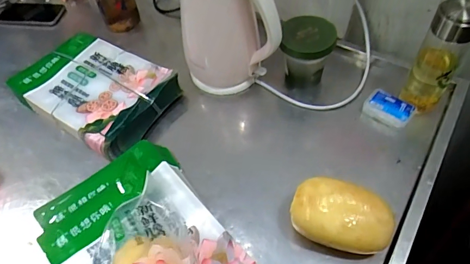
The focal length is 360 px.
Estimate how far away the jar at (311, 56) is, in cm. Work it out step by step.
Edge pixels: (307, 15), (307, 86)
Physical span ≈ 13.6 cm
Apparent span = 86 - 15 = 71 px
Distance = focal length × physical span / apparent span = 360 × 13.6 / 71 = 69.0 cm
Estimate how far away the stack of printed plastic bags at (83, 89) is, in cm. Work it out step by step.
Edge pixels: (7, 81), (181, 93)
Physical span ≈ 35.2 cm
Apparent span = √((181 - 7)² + (93 - 81)²) = 174 px
Distance = focal length × physical span / apparent span = 360 × 35.2 / 174 = 72.8 cm
